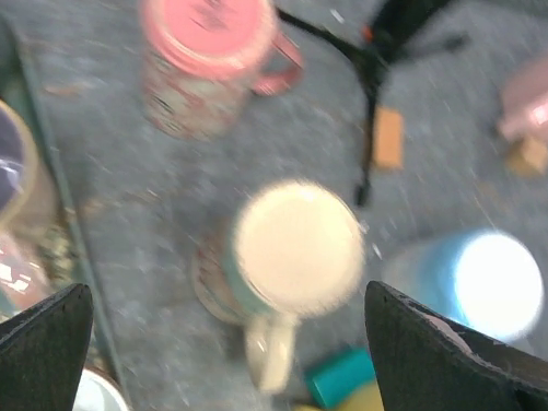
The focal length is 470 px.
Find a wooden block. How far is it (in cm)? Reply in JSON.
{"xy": [529, 156], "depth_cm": 43.5}
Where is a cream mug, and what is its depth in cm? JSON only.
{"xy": [278, 266], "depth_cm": 25.2}
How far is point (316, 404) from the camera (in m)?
0.383
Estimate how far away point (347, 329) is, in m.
0.400
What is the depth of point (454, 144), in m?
0.450
